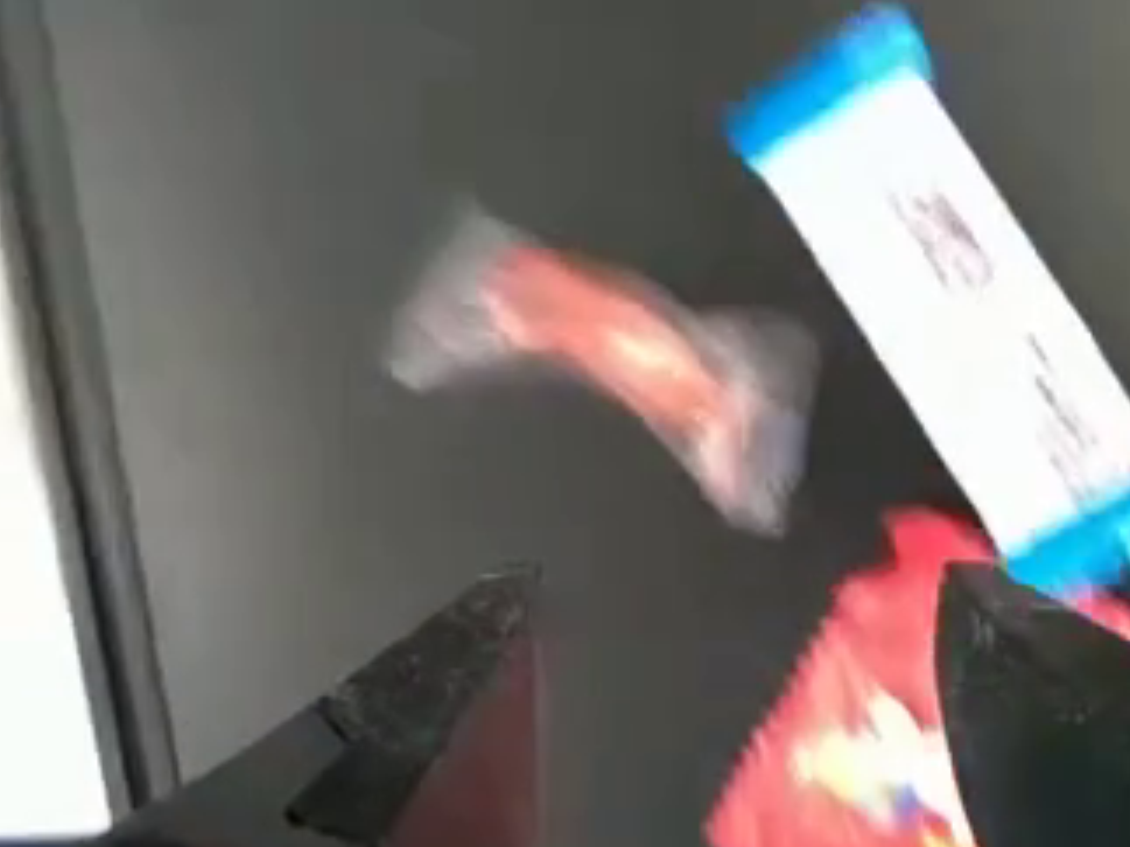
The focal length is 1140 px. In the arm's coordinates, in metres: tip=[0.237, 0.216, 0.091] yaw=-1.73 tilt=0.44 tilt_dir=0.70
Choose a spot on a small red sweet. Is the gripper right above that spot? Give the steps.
Small red sweet: pixel (613, 358)
Going straight down, the gripper lands at: (882, 496)
Gap right in the picture ≈ -0.047 m
Gap up in the picture ≈ 0.023 m
Picture right, in the arm's axes = (cos(yaw), sin(yaw)) = (cos(-1.73), sin(-1.73)) = (-0.159, -0.987)
Picture up, in the arm's axes = (-sin(yaw), cos(yaw)) = (0.987, -0.159)
Move = gap right * picture right + gap up * picture up = -0.047 * (-0.159, -0.987) + 0.023 * (0.987, -0.159) = (0.030, 0.043) m
Goal = tip + move = (0.237, 0.216) + (0.030, 0.043) = (0.267, 0.259) m
Distance to move = sqrt(0.030^2 + 0.043^2) = 0.052 m
Lined up (within 0.02 m)? 0.052 >= 0.02, so no
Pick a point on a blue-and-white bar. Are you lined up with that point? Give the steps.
Blue-and-white bar: pixel (960, 327)
Going straight down, the gripper lands at: (882, 496)
Gap right in the picture ≈ 0.013 m
Gap up in the picture ≈ 0.028 m
Picture right, in the arm's axes = (cos(yaw), sin(yaw)) = (cos(-1.73), sin(-1.73)) = (-0.159, -0.987)
Picture up, in the arm's axes = (-sin(yaw), cos(yaw)) = (0.987, -0.159)
Move = gap right * picture right + gap up * picture up = 0.013 * (-0.159, -0.987) + 0.028 * (0.987, -0.159) = (0.026, -0.017) m
Goal = tip + move = (0.237, 0.216) + (0.026, -0.017) = (0.263, 0.199) m
Distance to move = sqrt(0.026^2 + (-0.017)^2) = 0.031 m
Lined up (within 0.02 m)? 0.031 >= 0.02, so no
